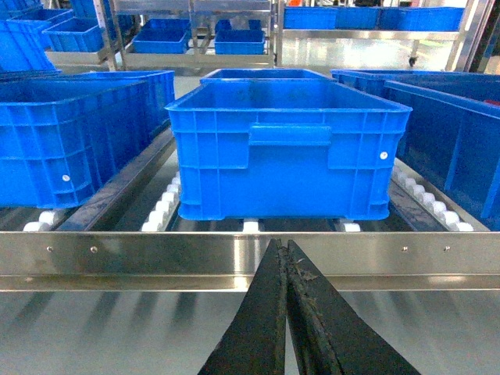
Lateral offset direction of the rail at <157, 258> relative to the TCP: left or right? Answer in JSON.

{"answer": "left"}

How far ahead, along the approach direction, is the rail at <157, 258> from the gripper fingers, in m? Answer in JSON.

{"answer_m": 0.244}

